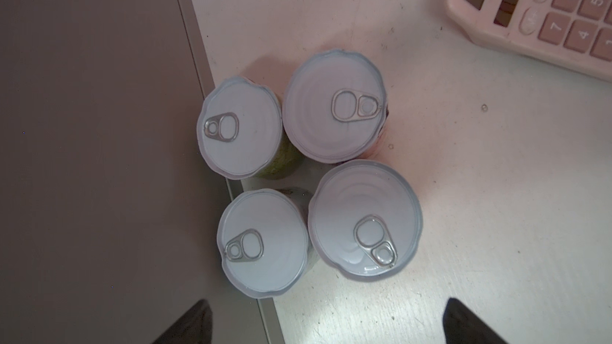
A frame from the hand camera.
The distance separating the pale pink plastic calculator at x=580, y=9 from the fingertips is twenty-four centimetres.
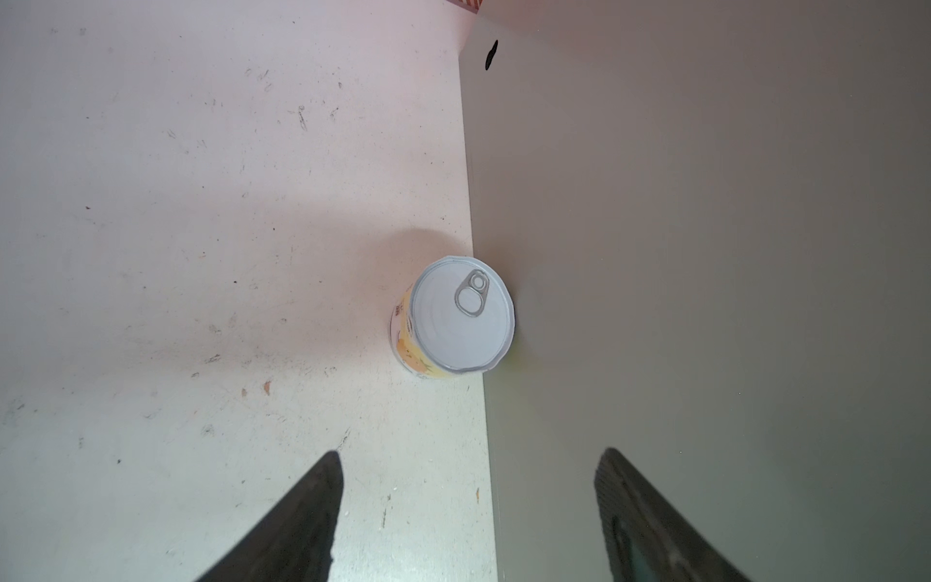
The distance separating the yellow-labelled can from the fingertips is twelve centimetres.
